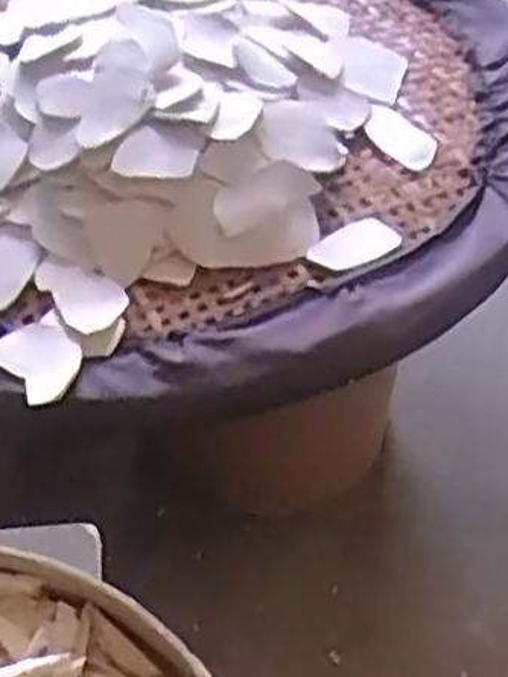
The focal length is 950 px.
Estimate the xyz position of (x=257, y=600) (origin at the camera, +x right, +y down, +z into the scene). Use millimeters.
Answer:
(4, 266, 941)

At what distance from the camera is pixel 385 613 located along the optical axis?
3.053ft

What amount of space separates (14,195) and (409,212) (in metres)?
0.387

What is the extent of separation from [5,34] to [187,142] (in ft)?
1.228

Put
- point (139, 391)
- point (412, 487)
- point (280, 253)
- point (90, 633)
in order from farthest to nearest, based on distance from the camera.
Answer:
1. point (412, 487)
2. point (280, 253)
3. point (139, 391)
4. point (90, 633)

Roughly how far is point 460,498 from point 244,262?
35.7 centimetres

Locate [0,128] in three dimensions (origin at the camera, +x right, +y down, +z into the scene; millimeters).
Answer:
(-254, -209, 975)

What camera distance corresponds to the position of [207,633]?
91.9 cm

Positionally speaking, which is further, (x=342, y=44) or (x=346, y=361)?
(x=342, y=44)

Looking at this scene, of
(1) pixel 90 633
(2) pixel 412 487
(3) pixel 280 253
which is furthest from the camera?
(2) pixel 412 487

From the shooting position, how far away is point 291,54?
39.31 inches

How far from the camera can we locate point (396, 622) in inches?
36.49

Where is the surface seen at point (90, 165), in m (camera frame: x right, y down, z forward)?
(-0.157, -0.164, 0.930)

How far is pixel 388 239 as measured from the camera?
0.885m

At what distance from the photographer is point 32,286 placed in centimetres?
88.2

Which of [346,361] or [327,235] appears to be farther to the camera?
[327,235]

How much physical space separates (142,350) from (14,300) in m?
0.143

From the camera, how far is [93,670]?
1.220 feet

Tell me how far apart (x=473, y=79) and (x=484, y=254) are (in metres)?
0.213

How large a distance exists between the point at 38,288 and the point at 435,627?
505 millimetres

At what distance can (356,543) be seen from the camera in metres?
1.018

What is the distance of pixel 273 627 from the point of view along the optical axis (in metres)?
0.930

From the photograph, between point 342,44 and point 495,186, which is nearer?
point 495,186
